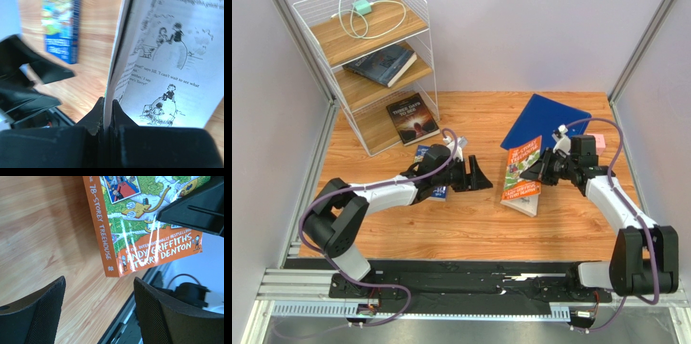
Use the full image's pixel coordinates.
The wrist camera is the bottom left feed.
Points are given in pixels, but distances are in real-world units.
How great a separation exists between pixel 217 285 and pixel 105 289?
56.4cm

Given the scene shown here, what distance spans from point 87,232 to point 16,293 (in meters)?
0.151

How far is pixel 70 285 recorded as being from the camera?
0.248 metres

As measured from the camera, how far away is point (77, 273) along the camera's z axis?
0.258 m

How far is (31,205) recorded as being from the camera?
0.626 ft

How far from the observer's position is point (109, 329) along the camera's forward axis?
340mm

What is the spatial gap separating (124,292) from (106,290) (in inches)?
2.89

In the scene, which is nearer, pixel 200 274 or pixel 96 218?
pixel 96 218

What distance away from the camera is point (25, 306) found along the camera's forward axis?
76 millimetres

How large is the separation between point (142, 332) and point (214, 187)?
175 mm

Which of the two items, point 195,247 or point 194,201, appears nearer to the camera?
point 194,201

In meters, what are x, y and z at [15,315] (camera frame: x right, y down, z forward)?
(-0.043, 0.025, 0.064)

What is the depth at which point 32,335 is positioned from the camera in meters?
0.082

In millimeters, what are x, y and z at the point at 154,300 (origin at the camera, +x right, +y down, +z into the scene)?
(28, 27, 103)

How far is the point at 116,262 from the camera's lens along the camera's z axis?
19.7 centimetres

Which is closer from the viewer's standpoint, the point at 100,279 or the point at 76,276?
the point at 76,276

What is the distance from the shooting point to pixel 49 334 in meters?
0.110

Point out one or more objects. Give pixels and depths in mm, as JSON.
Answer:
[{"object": "orange book", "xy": [145, 228], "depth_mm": 199}]
